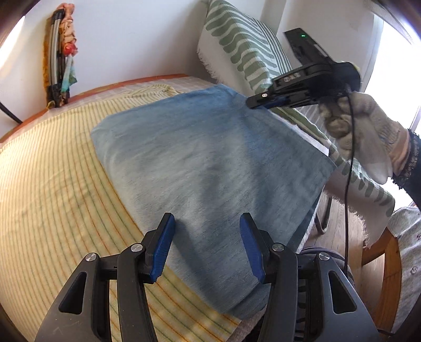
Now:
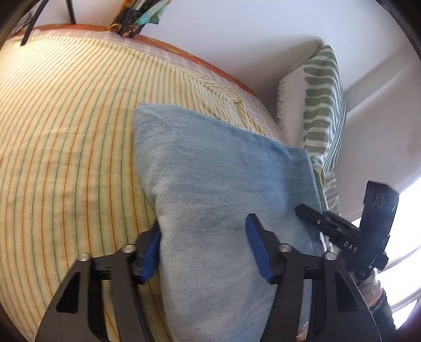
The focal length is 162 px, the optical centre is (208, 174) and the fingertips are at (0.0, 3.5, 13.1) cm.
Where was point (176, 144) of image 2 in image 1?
[114, 135]
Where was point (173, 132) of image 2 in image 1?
[110, 131]
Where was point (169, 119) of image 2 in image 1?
[107, 125]
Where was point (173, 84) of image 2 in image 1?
[109, 110]
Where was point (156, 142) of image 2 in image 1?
[104, 141]
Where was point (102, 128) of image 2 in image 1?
[77, 159]
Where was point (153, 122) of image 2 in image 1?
[99, 133]
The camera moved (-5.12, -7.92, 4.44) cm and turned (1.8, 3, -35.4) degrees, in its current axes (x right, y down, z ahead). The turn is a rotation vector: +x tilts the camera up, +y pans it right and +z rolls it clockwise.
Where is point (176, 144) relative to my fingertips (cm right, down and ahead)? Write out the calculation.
Match in image 1: (114, 135)
Lens distortion: too large to triangulate
Depth ≈ 11.9 cm
Right of the camera = (x - centre x) × depth / focal length = (176 - 208) × 11.9 / 162 = -2.4 cm
Down from the camera = (y - centre y) × depth / focal length = (144 - 174) × 11.9 / 162 = -2.2 cm
Offset = (right, down, depth) - fingertips = (-2.4, -2.2, 11.9) - (0.0, 3.5, 13.1) = (-2.4, -5.7, -1.2) cm
Would closing now pinch that exact spot? no
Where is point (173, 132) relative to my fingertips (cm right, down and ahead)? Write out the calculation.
Match in image 1: (110, 131)
Lens distortion: too large to triangulate
Depth ≈ 12.2 cm
Right of the camera = (x - centre x) × depth / focal length = (173 - 208) × 12.2 / 162 = -2.6 cm
Down from the camera = (y - centre y) × depth / focal length = (132 - 174) × 12.2 / 162 = -3.2 cm
Offset = (right, down, depth) - fingertips = (-2.6, -3.2, 12.2) - (0.0, 3.5, 13.1) = (-2.6, -6.7, -0.9) cm
Would closing now pinch that exact spot? no
